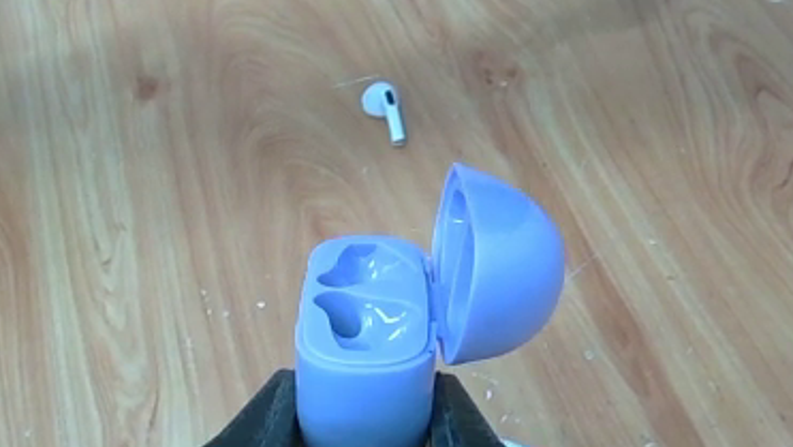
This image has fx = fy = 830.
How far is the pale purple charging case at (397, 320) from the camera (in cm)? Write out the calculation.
True size ~ 4.8 cm
Opposite edges: (299, 428), (518, 191)
Apparent size = sqrt((518 - 299)**2 + (428 - 191)**2) = 323 px
Depth = focal length * true size / apparent size = 830 * 4.8 / 323 = 12.3 cm
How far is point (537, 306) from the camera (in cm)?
12.0
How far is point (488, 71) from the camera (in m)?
0.39
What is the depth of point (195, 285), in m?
0.35
